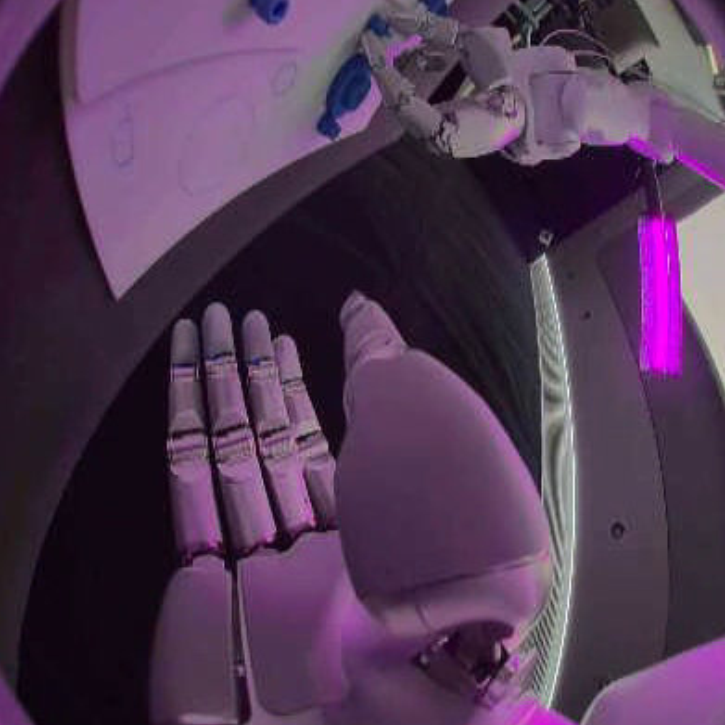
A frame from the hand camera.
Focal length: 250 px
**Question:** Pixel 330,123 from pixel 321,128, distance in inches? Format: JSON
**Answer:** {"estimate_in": 0.4}

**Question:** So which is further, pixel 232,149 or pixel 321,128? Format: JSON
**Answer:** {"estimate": "pixel 321,128"}

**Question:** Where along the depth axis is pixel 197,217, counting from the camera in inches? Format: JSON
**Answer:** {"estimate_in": 6.5}

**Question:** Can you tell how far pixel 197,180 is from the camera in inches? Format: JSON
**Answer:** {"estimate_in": 5.4}

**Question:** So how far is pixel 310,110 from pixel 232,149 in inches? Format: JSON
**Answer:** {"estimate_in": 3.6}

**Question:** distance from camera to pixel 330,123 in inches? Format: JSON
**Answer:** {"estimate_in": 8.8}

